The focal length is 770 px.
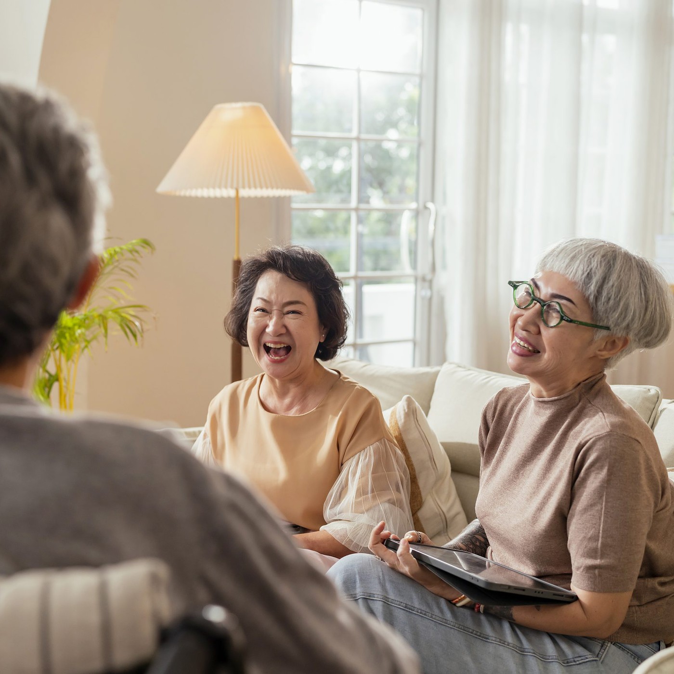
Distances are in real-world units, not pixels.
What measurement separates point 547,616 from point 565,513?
0.18 m

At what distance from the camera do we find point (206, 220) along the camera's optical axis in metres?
3.33

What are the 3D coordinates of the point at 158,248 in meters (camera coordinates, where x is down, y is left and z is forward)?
(-0.37, 0.76, 3.25)

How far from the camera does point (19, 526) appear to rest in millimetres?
542

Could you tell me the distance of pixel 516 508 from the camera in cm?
148

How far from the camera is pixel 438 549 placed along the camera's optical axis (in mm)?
1479

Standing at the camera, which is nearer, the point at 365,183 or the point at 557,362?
the point at 557,362

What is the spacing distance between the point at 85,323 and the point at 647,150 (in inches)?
119

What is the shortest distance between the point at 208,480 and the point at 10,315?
0.21m

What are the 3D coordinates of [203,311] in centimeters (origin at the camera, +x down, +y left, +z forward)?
(-11, 59, 337)

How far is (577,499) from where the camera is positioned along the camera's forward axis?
4.31ft

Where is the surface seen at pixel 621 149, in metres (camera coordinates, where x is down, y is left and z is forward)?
(-0.99, -1.50, 4.05)

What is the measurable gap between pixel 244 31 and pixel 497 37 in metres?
1.22

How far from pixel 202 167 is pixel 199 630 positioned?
2.29 meters

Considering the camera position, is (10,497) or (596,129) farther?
(596,129)

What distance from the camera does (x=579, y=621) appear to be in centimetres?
129

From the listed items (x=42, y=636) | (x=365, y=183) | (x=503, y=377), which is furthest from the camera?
(x=365, y=183)

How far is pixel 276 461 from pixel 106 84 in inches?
75.7

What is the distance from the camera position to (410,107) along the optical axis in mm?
3895

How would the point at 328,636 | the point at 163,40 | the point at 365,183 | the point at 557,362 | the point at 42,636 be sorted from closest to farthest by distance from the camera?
the point at 42,636, the point at 328,636, the point at 557,362, the point at 163,40, the point at 365,183

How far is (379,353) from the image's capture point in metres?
3.99

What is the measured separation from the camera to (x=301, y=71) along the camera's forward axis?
3570mm

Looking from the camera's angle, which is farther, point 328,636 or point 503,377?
point 503,377
